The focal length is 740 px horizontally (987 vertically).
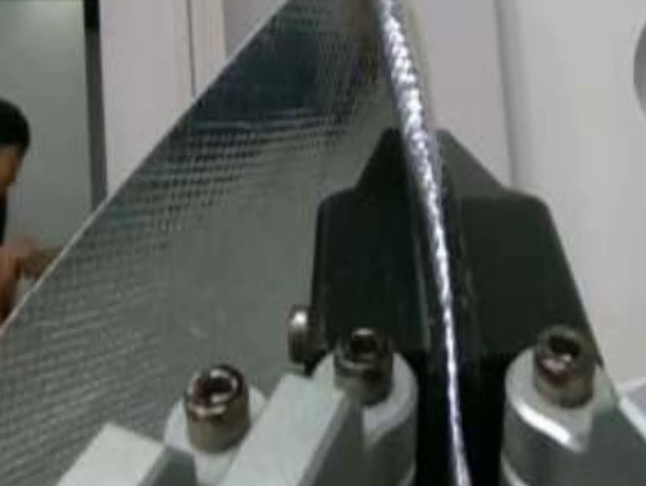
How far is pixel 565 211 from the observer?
4.787 feet

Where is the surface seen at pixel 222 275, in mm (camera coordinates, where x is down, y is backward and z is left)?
(6, -186, 24)

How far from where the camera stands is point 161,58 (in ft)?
4.29

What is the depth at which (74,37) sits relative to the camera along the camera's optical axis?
5765 mm

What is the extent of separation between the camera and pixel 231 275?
0.18 metres

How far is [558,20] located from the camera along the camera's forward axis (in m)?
1.43

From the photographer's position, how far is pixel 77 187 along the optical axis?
5.65 meters

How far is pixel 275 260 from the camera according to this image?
18.5 cm

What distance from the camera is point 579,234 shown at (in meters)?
1.43

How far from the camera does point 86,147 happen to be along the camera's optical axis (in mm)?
5681

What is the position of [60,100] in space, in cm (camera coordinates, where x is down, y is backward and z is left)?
(-81.5, -568.1, 198.1)

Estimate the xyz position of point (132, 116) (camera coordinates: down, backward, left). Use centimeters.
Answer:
(-18.5, -146.0, 37.0)
